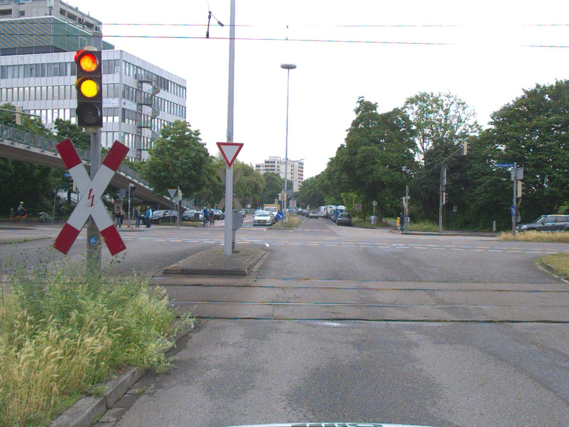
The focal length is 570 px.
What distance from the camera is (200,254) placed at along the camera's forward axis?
17360 millimetres

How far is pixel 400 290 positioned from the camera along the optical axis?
37.9 feet

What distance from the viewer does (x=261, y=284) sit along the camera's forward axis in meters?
12.1

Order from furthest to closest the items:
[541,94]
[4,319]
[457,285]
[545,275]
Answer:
[541,94] > [545,275] > [457,285] > [4,319]

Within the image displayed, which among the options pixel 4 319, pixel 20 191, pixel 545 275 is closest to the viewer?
pixel 4 319

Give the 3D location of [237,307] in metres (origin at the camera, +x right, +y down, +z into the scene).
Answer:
(-0.74, 1.41, 9.01)

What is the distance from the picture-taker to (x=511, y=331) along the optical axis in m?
7.46

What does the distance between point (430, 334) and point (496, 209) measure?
56.1m

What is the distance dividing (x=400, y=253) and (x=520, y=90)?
144ft

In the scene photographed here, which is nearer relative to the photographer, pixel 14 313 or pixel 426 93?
pixel 14 313

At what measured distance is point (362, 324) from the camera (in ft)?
25.5

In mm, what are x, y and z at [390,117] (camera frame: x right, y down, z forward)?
(12303, -10676, 66309)

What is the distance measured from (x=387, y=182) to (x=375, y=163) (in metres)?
2.39

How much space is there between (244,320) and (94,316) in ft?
9.82

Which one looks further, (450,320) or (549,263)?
(549,263)

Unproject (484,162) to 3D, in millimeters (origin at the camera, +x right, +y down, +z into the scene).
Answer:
(19560, -4750, 55402)

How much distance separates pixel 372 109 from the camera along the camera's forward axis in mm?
66388

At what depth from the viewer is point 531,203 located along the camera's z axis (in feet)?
186

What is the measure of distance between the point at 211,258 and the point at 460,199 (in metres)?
48.6

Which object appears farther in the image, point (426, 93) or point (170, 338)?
point (426, 93)

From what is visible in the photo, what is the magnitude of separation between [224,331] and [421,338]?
96.2 inches

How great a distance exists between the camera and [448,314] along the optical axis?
345 inches

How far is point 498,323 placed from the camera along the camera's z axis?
26.2 ft
